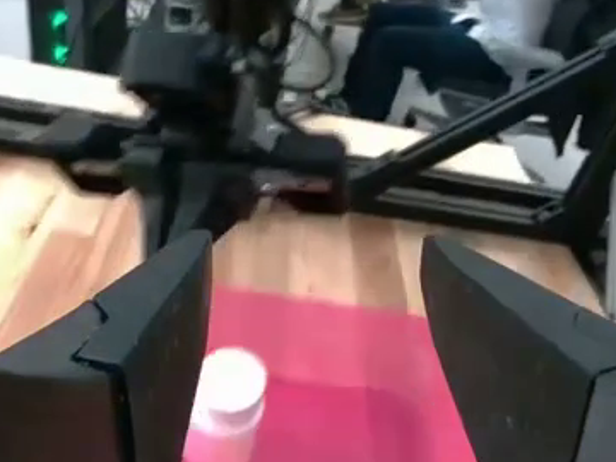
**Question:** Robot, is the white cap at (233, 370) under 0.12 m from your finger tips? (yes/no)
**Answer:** no

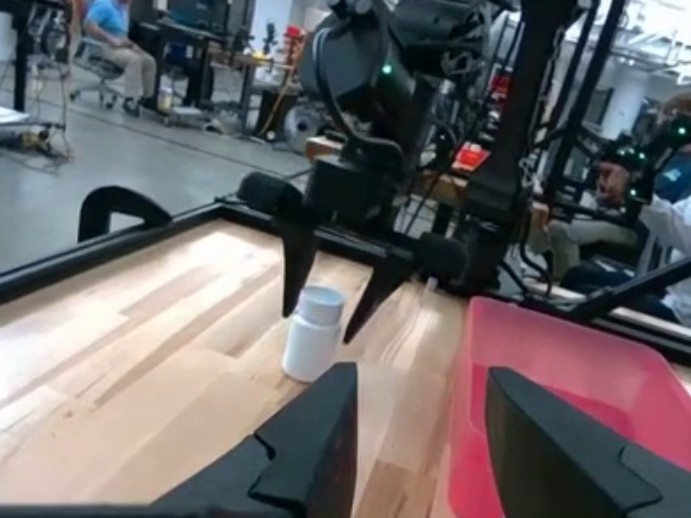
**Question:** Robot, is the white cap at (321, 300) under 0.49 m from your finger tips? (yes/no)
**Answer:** yes

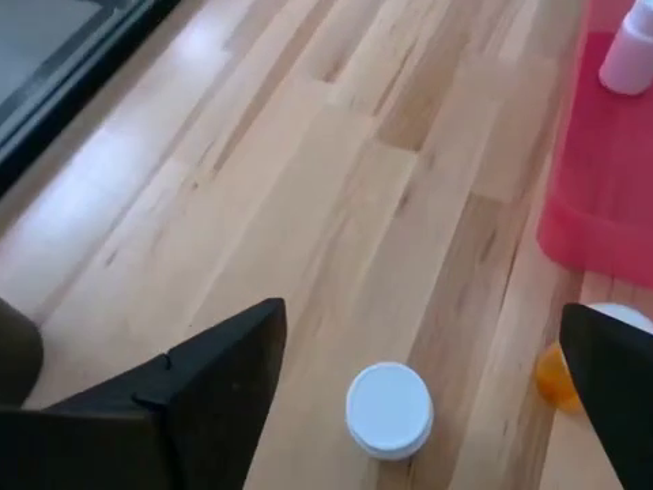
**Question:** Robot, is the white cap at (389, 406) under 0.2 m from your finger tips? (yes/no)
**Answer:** yes

